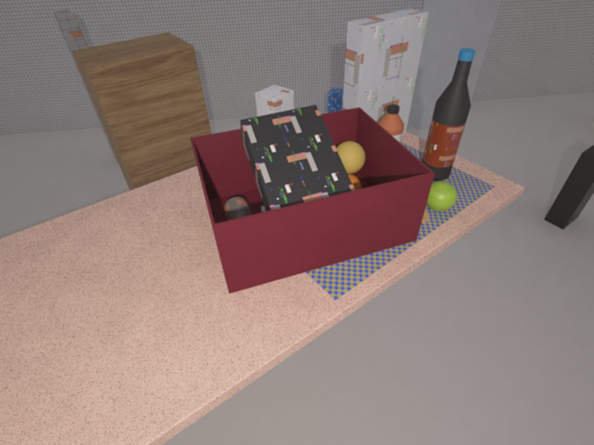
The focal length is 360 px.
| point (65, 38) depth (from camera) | 2.056 m |
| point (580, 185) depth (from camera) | 1.833 m |
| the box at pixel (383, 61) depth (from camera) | 0.895 m |
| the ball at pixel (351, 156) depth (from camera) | 0.792 m |
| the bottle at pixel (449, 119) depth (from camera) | 0.807 m |
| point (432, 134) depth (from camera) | 0.855 m |
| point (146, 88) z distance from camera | 1.609 m |
